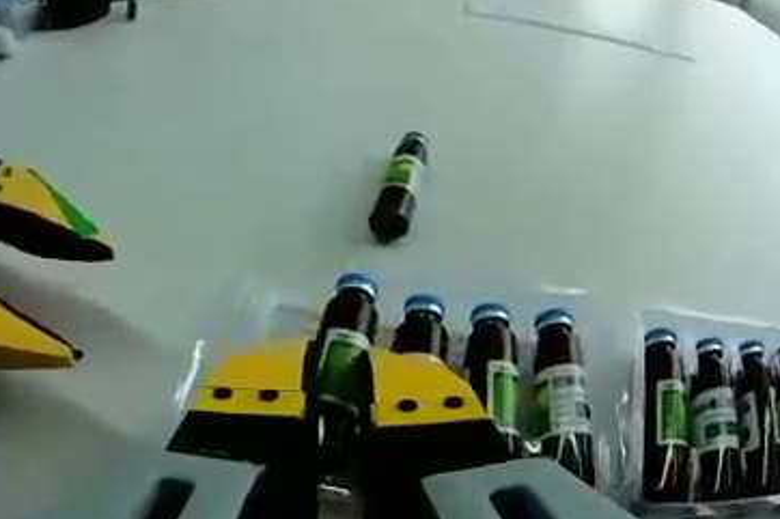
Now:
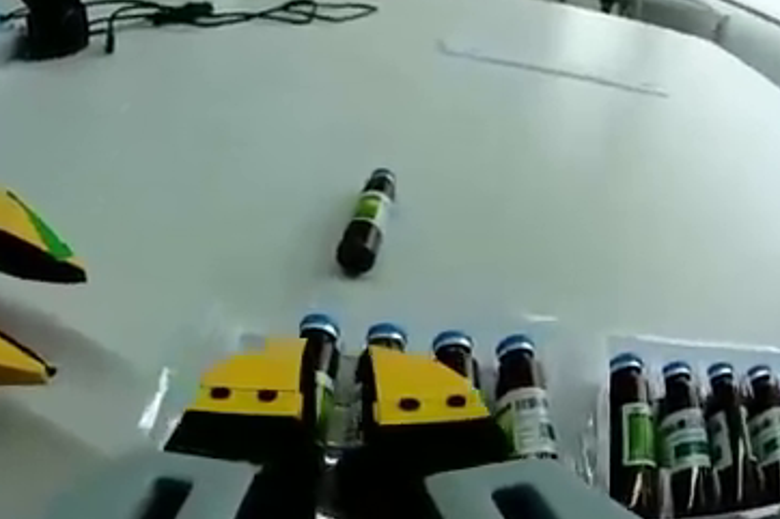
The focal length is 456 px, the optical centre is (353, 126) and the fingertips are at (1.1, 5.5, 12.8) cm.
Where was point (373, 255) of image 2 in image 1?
[407, 221]
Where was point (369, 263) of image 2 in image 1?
[403, 230]
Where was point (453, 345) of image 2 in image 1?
[491, 318]
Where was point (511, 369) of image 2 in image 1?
[549, 344]
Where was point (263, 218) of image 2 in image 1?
[293, 183]
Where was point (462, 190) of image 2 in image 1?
[494, 154]
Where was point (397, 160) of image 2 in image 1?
[428, 122]
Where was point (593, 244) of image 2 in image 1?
[625, 213]
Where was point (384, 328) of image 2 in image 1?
[421, 299]
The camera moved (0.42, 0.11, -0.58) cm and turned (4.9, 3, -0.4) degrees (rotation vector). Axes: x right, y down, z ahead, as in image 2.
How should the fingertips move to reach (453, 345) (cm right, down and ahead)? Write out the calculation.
In image 1: (491, 318)
Lens distortion: too large to triangulate
Estimated depth ≈ 14.5 cm
Right of the camera ≈ 3.5 cm
Down from the camera ≈ 7.7 cm
From the fingertips = (right, down, depth) - fingertips = (3.5, 7.7, 14.5) - (1.1, 5.5, 12.8) = (2.4, 2.2, 1.7) cm
Between the fingers? no
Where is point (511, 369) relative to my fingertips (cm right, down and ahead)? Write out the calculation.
In image 1: (549, 344)
Lens distortion: too large to triangulate
Estimated depth ≈ 13.6 cm
Right of the camera ≈ 5.5 cm
Down from the camera ≈ 8.5 cm
From the fingertips = (right, down, depth) - fingertips = (5.5, 8.5, 13.6) - (1.1, 5.5, 12.8) = (4.4, 3.0, 0.8) cm
Between the fingers? no
